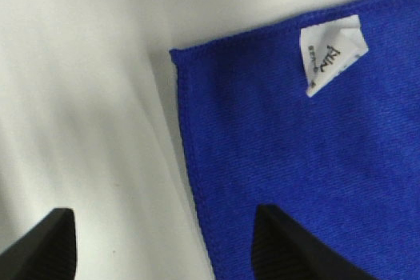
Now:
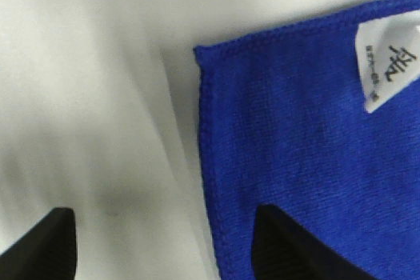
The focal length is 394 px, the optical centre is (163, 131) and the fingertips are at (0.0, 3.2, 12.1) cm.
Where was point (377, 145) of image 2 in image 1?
[324, 124]
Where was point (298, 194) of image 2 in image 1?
[262, 165]
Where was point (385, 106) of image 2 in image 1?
[323, 92]
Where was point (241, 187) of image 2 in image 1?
[215, 161]
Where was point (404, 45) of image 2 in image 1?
[332, 43]
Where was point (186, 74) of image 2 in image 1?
[167, 71]
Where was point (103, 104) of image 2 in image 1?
[108, 95]
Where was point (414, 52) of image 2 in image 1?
[338, 48]
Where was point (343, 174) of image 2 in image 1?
[297, 149]
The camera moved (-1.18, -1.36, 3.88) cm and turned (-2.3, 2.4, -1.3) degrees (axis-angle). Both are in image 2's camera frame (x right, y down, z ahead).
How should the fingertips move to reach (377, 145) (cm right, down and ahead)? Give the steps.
In image 1: (324, 124)
Lens distortion: small
With the camera's turn undone = (324, 124) rotated by (2.3, -2.4, 1.3) degrees = (306, 112)
Disparity in x = 306 - 377 = -71 px
Pixels from centre = 306 - 163 = 143 px
Depth = (focal length * move right - pixels from centre * move ahead) / disparity = (394 * (-1.18) - 143 * 3.88) / (-71) = (-464.92 - 554.84) / (-71) = -1019.76 / (-71) = 14.4 cm
Right of the camera = (x - centre x) * depth / focal length = (377 - 163) * 14.4 / 394 = 7.8 cm
Down from the camera = (y - centre y) * depth / focal length = (145 - 131) * 14.4 / 394 = 0.5 cm
From the fingertips = (right, down, depth) - fingertips = (7.8, 0.5, 14.4) - (0.0, 3.2, 12.1) = (7.8, -2.7, 2.3) cm
If I closed now, would that point be between the fingertips? no
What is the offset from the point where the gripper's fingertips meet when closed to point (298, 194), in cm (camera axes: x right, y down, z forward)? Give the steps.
In image 1: (262, 165)
Lens distortion: small
With the camera's turn undone = (262, 165) rotated by (2.3, -2.4, 1.3) degrees = (244, 151)
Disparity in x = 244 - 298 = -54 px
Pixels from centre = 244 - 163 = 81 px
Depth = (focal length * move right - pixels from centre * move ahead) / disparity = (394 * (-1.18) - 81 * 3.88) / (-54) = (-464.92 - 314.28) / (-54) = -779.2 / (-54) = 14.4 cm
Right of the camera = (x - centre x) * depth / focal length = (298 - 163) * 14.4 / 394 = 4.9 cm
Down from the camera = (y - centre y) * depth / focal length = (194 - 131) * 14.4 / 394 = 2.3 cm
From the fingertips = (right, down, depth) - fingertips = (4.9, 2.3, 14.4) - (0.0, 3.2, 12.1) = (4.9, -0.9, 2.3) cm
If I closed now, would that point be between the fingertips? no
